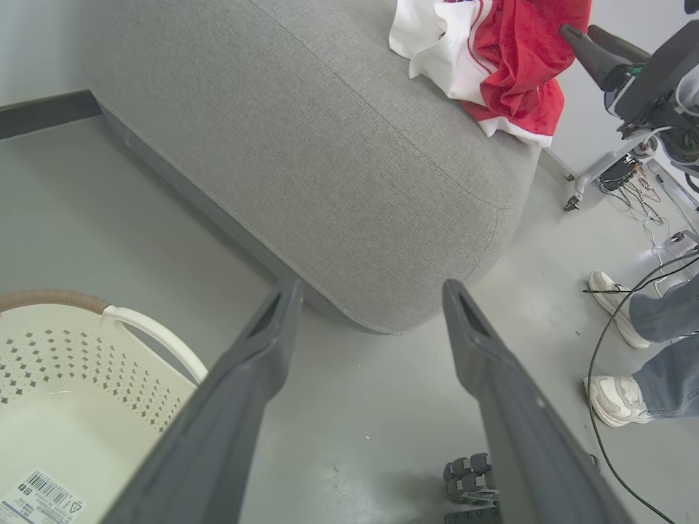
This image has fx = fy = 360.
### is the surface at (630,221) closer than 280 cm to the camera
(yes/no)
Yes.

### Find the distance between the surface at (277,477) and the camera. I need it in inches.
16 in.

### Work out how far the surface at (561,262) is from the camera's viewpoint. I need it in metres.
1.10 m.

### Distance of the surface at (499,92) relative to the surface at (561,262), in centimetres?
94 cm.

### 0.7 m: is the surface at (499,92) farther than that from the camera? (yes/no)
No.

